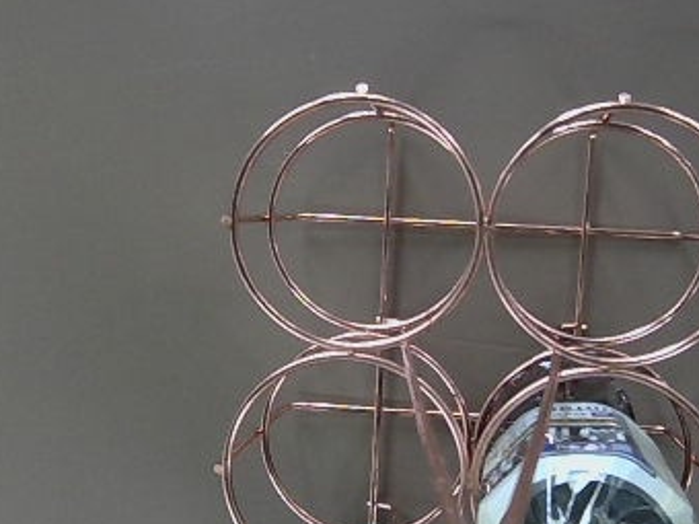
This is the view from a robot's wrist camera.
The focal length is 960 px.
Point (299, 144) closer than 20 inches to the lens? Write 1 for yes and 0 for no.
1
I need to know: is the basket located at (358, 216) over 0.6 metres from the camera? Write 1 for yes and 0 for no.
0
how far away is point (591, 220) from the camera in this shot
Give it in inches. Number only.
16.6
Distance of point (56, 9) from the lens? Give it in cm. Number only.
45.8
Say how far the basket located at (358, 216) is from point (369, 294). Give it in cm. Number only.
3.6
